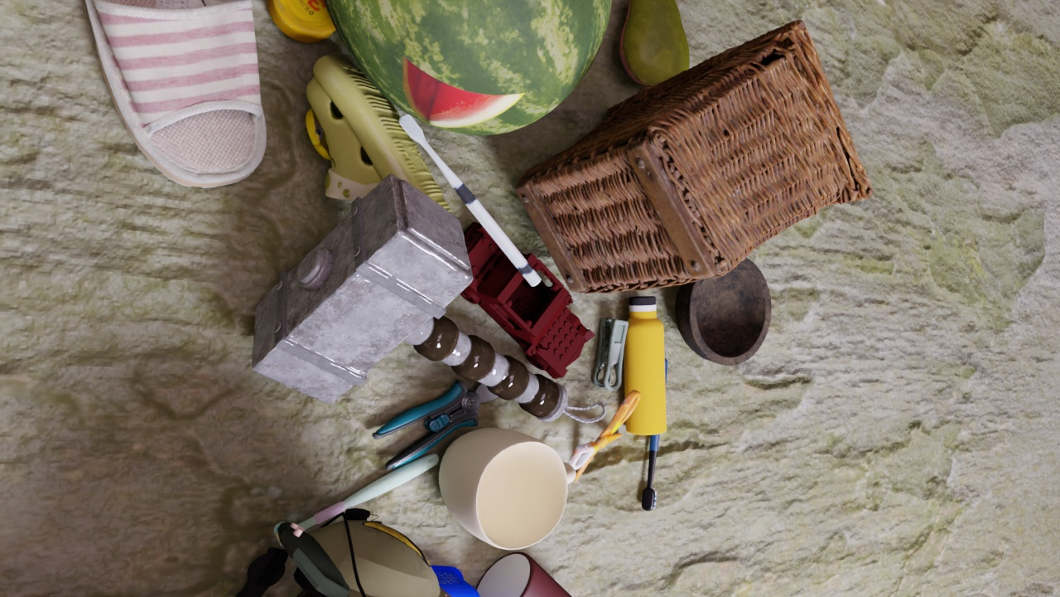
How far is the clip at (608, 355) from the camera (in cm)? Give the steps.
Edges: (615, 319), (605, 389)
Actual size across the line of sight ~ 7.4 cm
Size in pixels = sqrt((615 - 605)**2 + (389 - 319)**2) = 71 px
Focal length ~ 760 px
Depth = focal length * actual size / size in pixels = 760 * 7.4 / 71 = 79.2 cm
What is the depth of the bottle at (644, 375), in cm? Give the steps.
Edges: (642, 296), (645, 436)
Actual size across the line of sight ~ 14.8 cm
Size in pixels = sqrt((645 - 642)**2 + (436 - 296)**2) = 140 px
Depth = focal length * actual size / size in pixels = 760 * 14.8 / 140 = 80.3 cm
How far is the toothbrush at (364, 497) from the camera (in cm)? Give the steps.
Edges: (293, 529), (438, 456)
Actual size across the line of sight ~ 14.3 cm
Size in pixels = sqrt((438 - 293)**2 + (529 - 456)**2) = 162 px
Depth = focal length * actual size / size in pixels = 760 * 14.3 / 162 = 67.1 cm
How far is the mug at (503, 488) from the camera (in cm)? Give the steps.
Edges: (439, 488), (568, 488)
Actual size across the line of sight ~ 11.8 cm
Size in pixels = 568 - 439 = 129 px
Depth = focal length * actual size / size in pixels = 760 * 11.8 / 129 = 69.5 cm
